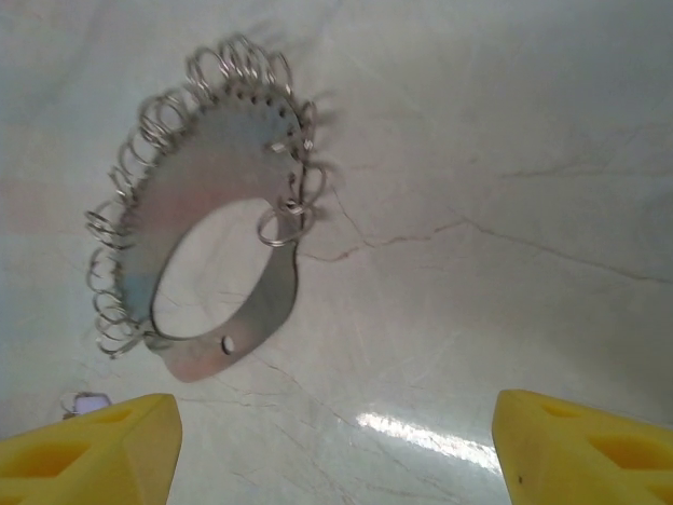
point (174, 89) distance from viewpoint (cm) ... 22
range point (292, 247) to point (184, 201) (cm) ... 8
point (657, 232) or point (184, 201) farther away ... point (184, 201)
